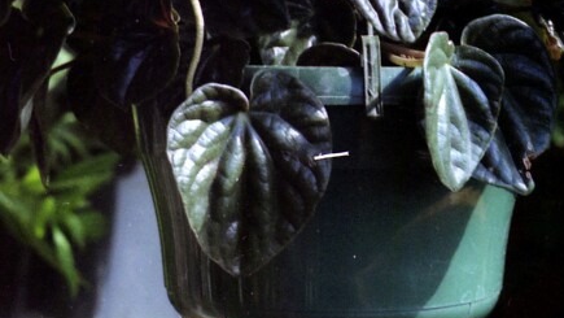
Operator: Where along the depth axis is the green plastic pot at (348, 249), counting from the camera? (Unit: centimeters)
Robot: Around 62.8 cm
